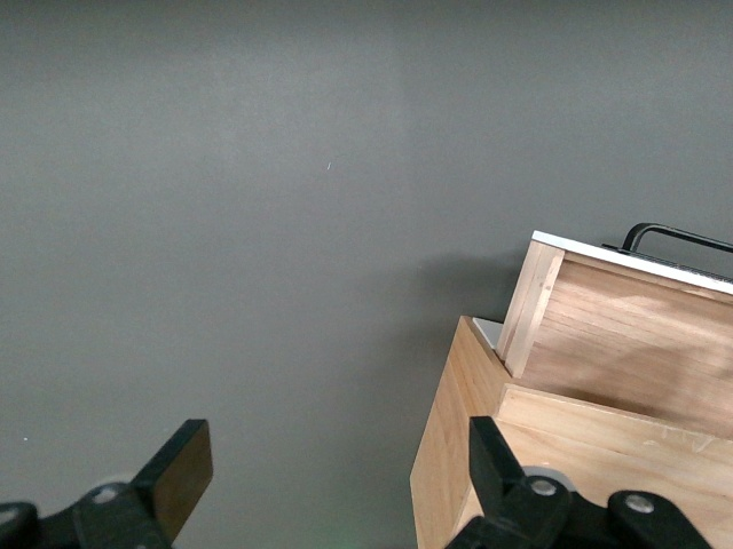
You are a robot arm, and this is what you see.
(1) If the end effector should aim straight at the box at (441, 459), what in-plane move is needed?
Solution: 9.2 centimeters right and 17.6 centimeters down.
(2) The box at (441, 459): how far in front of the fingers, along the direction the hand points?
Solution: 33.4 centimeters.
